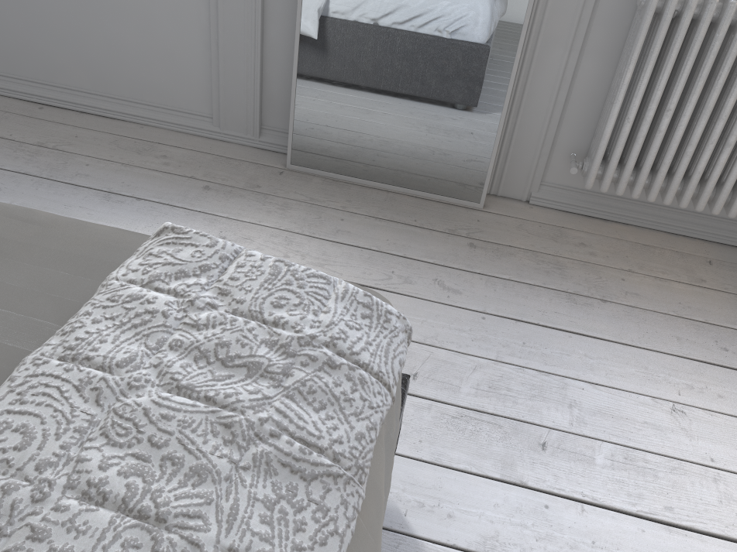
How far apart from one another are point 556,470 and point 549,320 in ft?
1.60

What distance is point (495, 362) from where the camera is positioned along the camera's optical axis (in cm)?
167

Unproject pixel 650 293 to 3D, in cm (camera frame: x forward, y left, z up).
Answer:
(197, -80, -5)

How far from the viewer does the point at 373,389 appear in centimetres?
80

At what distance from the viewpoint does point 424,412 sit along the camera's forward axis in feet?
4.98

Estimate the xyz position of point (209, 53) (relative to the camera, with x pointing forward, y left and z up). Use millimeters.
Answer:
(2272, 528, 740)

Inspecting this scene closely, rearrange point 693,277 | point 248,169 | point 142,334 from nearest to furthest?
point 142,334 → point 693,277 → point 248,169

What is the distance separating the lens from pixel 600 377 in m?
1.67

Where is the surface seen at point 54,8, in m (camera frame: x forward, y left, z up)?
(2.30, 1.06, 0.90)

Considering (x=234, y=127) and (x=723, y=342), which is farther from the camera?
(x=234, y=127)

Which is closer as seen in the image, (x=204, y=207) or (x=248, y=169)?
(x=204, y=207)

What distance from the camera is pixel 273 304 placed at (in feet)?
2.76

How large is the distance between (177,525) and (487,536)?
33.4 inches

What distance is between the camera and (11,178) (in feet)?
6.81

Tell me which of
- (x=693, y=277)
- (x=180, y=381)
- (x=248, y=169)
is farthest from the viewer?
(x=248, y=169)

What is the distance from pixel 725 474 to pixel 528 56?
1.24m

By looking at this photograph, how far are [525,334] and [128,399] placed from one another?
1.25 meters

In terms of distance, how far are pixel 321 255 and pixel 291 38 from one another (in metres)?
0.75

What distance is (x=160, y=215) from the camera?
78.9 inches

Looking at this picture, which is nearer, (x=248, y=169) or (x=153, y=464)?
(x=153, y=464)

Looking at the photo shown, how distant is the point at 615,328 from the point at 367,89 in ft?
3.31

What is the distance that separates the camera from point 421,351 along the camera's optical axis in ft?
5.49

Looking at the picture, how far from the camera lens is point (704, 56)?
187 cm
